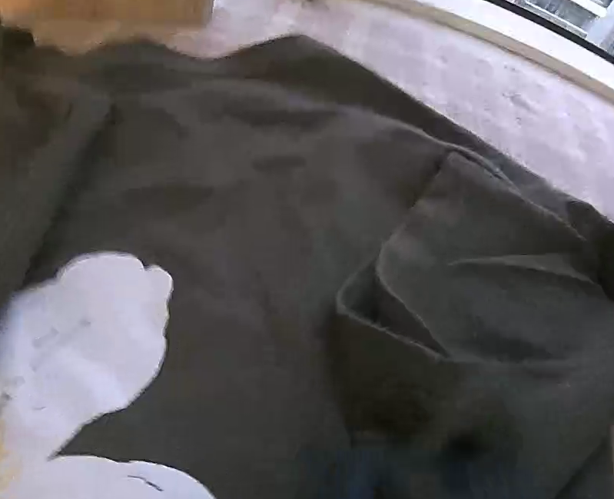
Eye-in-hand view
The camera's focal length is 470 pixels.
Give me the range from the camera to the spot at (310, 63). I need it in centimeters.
22.1
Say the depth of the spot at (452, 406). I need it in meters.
0.126
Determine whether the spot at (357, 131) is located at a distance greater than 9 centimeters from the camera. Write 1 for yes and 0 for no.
1
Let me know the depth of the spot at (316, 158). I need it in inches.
7.4
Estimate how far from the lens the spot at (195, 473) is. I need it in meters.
0.117
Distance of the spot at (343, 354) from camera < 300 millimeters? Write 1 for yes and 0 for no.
1
